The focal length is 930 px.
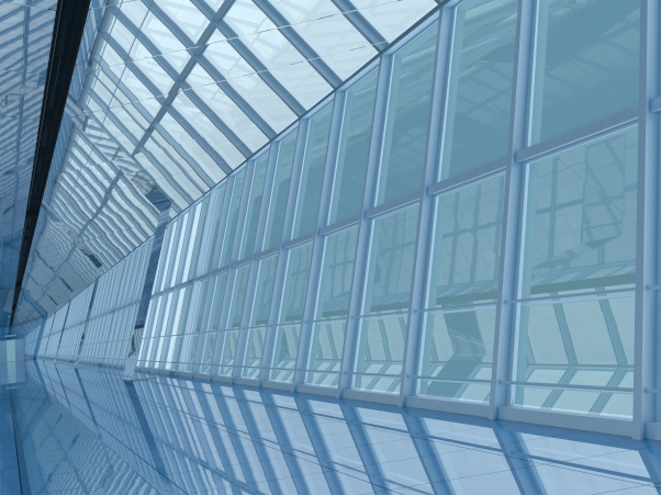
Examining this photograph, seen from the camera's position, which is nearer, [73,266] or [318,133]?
[318,133]

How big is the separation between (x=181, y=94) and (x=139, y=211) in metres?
13.1

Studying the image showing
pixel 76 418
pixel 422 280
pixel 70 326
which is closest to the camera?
pixel 422 280

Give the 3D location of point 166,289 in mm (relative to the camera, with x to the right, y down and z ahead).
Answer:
(-4191, 1024, 24323)

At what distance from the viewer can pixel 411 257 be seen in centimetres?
3332

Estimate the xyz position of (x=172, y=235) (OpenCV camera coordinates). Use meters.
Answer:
(-4.09, -0.32, 24.50)

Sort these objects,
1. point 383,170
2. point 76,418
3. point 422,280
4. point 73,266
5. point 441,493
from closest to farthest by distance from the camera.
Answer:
1. point 441,493
2. point 422,280
3. point 76,418
4. point 383,170
5. point 73,266

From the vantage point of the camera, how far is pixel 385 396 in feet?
36.4

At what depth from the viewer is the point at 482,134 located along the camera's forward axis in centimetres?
3897

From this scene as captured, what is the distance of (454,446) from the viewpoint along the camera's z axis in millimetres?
7324

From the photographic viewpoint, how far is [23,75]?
8999 millimetres

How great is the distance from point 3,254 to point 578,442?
74.5 feet

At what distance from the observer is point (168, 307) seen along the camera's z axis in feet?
79.8

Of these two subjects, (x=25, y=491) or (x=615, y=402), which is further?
(x=615, y=402)

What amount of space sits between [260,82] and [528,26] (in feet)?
14.4

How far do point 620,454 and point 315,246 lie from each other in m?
8.71

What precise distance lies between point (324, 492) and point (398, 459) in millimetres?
1096

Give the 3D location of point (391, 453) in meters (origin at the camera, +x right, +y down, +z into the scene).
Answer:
(0.41, 1.42, 7.26)

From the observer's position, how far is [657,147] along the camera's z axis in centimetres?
712

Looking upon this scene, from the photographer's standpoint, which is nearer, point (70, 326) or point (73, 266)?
point (73, 266)

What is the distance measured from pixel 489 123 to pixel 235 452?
32.8 metres

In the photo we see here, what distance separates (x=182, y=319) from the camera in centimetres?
3974

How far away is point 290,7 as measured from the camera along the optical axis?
29.9 ft
